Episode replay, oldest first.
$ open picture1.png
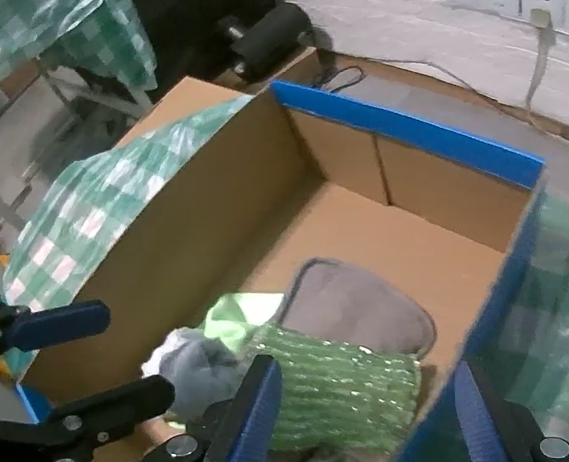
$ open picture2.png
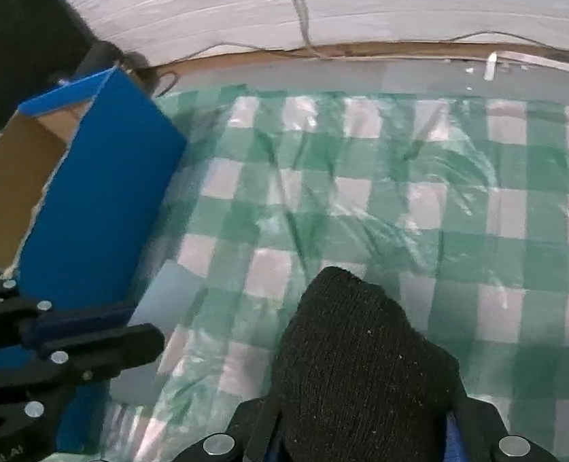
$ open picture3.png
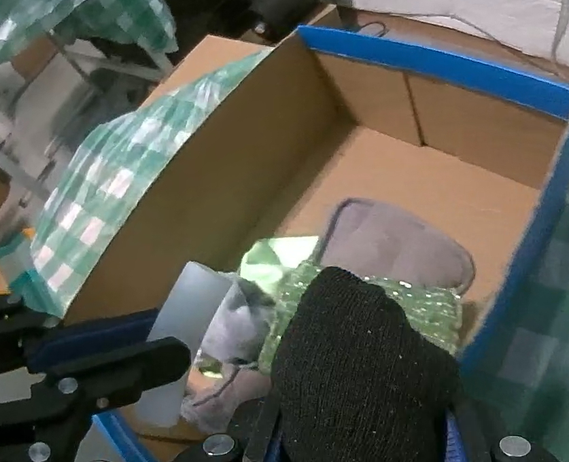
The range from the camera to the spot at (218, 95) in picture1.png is 525 millimeters.
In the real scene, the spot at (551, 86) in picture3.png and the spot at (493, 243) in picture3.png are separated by 126 millimeters, point to point.
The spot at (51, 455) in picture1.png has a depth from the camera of 110 millimeters.
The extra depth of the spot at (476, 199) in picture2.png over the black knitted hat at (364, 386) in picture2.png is 184 millimeters.
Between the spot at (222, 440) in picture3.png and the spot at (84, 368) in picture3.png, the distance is 71 millimeters.
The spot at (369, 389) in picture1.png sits 220 millimeters from the camera.
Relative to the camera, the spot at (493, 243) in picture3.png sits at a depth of 274 millimeters.
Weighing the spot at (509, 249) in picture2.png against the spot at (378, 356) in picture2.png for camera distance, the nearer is the spot at (378, 356) in picture2.png.
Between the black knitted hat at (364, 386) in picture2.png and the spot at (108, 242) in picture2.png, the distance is 300 millimeters.
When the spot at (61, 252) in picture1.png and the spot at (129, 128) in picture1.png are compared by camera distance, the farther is the spot at (129, 128) in picture1.png.
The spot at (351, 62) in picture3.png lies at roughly 308 millimeters from the camera.
